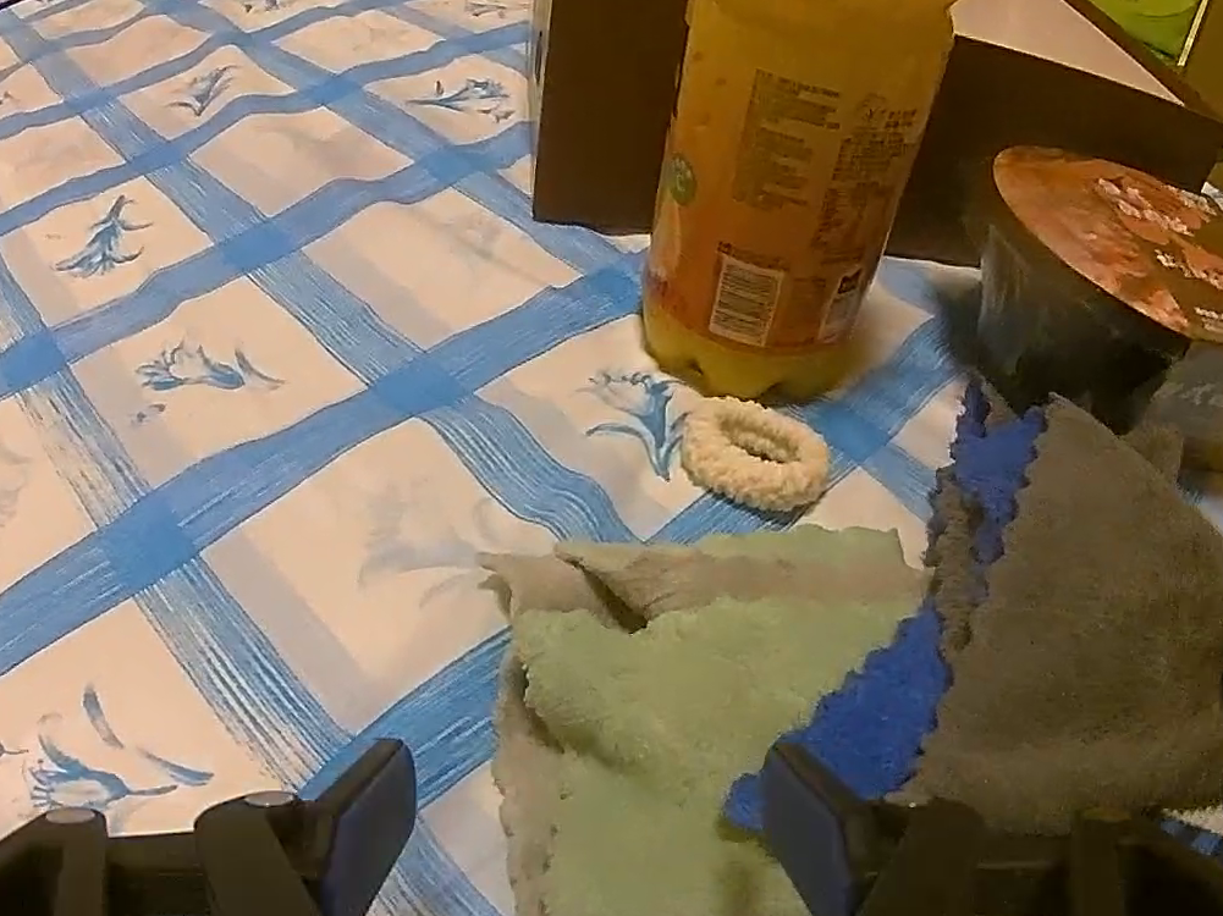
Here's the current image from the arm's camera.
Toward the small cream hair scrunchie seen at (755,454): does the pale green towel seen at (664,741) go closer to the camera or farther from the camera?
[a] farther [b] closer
a
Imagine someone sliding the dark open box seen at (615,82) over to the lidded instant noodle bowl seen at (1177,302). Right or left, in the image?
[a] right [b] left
a
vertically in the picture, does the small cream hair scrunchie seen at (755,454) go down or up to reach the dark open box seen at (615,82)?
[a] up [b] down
a
